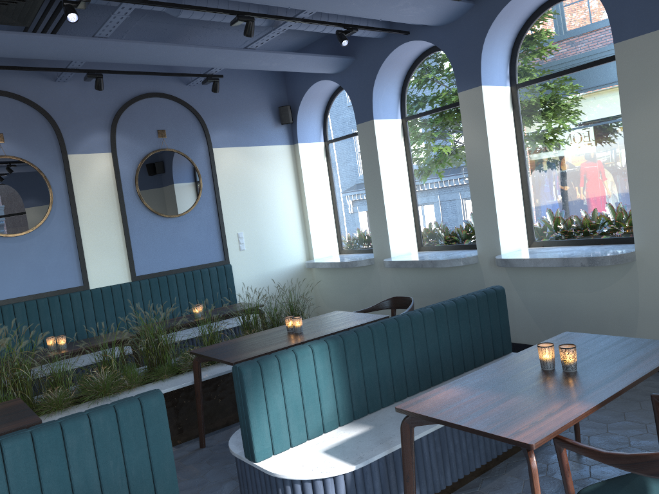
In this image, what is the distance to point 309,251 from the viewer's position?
8.31 meters

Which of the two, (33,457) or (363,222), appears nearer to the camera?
(33,457)

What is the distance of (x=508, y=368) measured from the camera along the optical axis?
2.88 metres

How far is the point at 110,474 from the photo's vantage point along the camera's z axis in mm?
2442

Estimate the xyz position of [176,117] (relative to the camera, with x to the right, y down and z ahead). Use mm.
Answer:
(-1920, -1629, 7169)

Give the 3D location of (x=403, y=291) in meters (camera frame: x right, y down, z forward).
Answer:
(0.90, 0.53, 6.89)

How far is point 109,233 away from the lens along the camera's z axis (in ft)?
21.7

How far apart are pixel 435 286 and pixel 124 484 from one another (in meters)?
4.55

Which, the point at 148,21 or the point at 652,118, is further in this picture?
the point at 148,21

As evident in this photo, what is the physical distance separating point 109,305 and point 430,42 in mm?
4586

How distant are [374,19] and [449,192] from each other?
2.13 m

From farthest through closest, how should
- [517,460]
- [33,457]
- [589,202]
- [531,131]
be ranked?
1. [531,131]
2. [589,202]
3. [517,460]
4. [33,457]

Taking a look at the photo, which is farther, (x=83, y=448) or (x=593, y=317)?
(x=593, y=317)

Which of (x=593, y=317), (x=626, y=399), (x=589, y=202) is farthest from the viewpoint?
(x=589, y=202)

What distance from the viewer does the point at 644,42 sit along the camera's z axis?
4399mm

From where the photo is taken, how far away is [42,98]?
6.24 m

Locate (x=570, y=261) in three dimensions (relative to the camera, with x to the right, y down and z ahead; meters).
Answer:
(2.03, 0.12, 4.82)

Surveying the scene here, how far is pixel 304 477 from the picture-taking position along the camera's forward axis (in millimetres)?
2676

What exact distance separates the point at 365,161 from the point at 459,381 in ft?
15.3

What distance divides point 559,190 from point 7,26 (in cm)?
570

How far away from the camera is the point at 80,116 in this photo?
6468 mm

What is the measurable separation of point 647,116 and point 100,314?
5.74 m

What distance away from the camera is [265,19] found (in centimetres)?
548
